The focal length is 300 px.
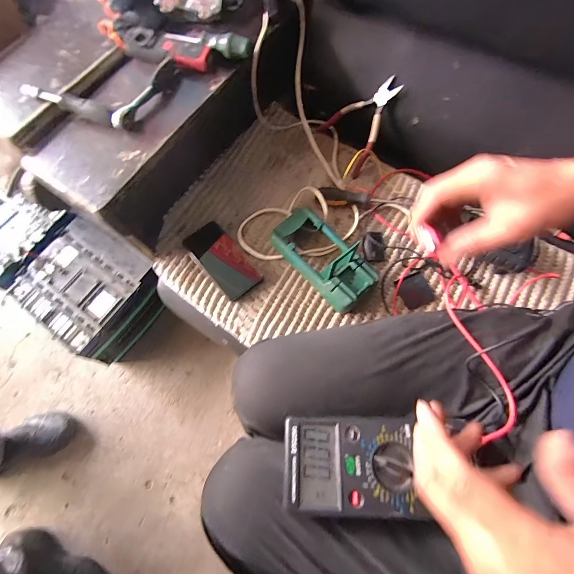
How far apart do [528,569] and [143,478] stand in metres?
0.866

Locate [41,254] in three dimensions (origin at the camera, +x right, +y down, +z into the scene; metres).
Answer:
(-0.676, -0.090, 0.815)

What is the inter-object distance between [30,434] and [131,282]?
0.466m

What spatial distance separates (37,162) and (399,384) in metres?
0.628

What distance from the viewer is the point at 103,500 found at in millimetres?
747

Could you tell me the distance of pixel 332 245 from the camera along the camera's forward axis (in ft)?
1.870

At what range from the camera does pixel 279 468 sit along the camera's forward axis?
0.327 meters

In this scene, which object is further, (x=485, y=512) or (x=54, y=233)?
(x=54, y=233)

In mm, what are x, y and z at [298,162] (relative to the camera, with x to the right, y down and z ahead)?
(25, -270, 641)

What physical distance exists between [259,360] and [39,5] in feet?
3.876

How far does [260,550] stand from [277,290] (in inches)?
14.35

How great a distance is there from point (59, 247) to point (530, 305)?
3.661ft

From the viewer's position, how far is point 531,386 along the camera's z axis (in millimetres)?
309

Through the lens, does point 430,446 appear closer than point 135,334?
Yes

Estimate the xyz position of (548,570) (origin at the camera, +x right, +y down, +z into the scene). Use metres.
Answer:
(0.130, 0.142, 0.148)

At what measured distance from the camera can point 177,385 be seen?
0.863m

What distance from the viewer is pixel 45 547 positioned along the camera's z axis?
70.9 centimetres

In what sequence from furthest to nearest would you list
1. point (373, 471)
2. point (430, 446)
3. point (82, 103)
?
point (82, 103) → point (373, 471) → point (430, 446)

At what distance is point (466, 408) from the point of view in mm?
321

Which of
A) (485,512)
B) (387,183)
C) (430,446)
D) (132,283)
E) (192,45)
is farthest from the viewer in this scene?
(132,283)

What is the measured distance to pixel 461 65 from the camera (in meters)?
0.505

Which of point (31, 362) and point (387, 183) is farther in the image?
point (31, 362)

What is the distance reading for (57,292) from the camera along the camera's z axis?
2.550 ft
